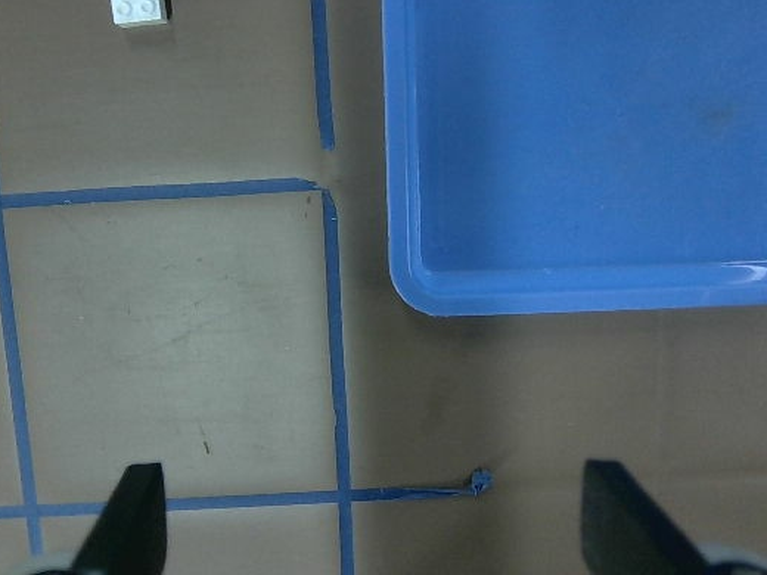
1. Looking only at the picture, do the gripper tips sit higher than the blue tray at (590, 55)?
no
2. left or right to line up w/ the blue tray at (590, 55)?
right
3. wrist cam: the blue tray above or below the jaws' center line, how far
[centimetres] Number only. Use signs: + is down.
-14.0
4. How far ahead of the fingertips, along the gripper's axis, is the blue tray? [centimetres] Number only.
32.5
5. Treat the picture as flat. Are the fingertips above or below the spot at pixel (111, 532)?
above
